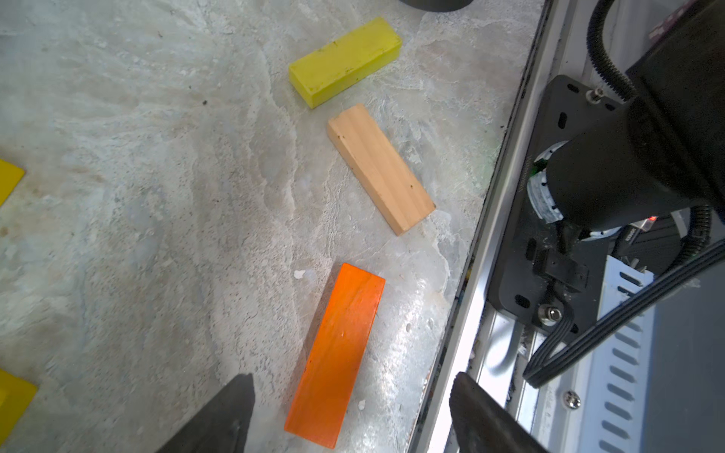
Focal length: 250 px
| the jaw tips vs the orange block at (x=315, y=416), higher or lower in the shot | higher |
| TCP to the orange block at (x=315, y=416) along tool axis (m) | 0.02 |
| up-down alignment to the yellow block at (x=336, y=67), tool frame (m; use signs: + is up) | 0.11 |
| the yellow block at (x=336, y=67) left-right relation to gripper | left |
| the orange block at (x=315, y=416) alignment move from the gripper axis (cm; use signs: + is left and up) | [2, -5] |
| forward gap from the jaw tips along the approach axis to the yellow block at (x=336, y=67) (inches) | 6 |
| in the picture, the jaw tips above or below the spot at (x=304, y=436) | above |
